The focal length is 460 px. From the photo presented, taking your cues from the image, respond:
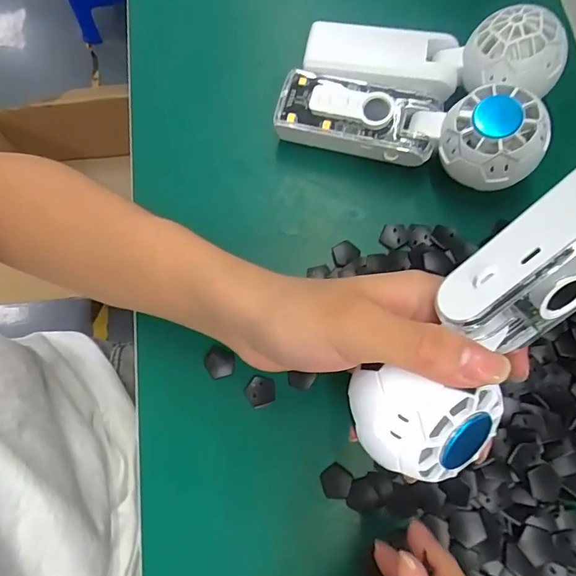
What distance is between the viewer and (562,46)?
0.28 m

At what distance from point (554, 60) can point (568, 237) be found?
18.6cm

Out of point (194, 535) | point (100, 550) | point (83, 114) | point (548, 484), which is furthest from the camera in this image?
point (83, 114)

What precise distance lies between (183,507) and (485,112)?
304 millimetres

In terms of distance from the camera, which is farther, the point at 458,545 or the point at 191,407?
the point at 191,407

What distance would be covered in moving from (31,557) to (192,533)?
99 millimetres

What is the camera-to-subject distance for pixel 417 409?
0.17 metres

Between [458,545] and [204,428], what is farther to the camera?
[204,428]

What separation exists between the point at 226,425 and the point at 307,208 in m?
0.16

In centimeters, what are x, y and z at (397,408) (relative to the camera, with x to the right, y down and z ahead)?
(4.3, 4.8, 18.0)

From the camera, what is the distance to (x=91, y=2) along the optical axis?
4.089ft

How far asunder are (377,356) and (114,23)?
4.671 ft

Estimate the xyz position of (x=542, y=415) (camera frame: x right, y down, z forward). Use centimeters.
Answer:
(14.5, 7.2, 25.9)

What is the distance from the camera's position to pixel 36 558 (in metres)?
0.28

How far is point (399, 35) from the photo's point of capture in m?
0.32

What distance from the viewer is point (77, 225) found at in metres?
0.28

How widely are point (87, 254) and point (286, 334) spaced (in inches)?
6.03

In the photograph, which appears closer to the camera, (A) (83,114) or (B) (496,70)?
(B) (496,70)

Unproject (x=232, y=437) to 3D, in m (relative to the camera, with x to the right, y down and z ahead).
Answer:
(-0.036, 0.097, 0.297)

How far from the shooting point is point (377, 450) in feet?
0.62

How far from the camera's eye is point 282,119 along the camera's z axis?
0.32 m

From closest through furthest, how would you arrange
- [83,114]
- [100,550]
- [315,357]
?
[315,357] → [100,550] → [83,114]

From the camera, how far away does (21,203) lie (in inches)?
11.27
